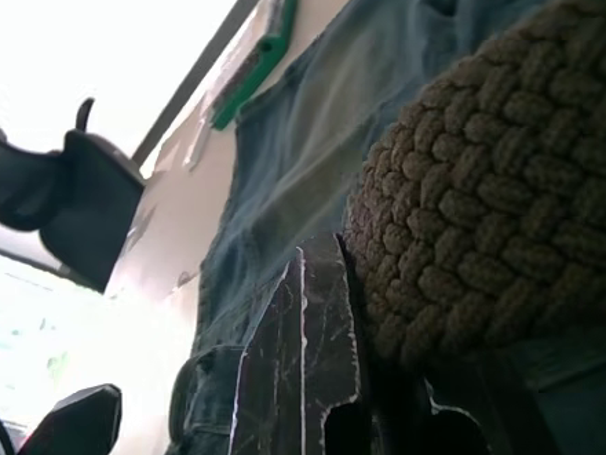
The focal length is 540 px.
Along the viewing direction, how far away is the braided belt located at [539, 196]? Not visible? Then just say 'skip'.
57 millimetres.
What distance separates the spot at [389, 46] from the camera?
303 millimetres.
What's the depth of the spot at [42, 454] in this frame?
239 millimetres.
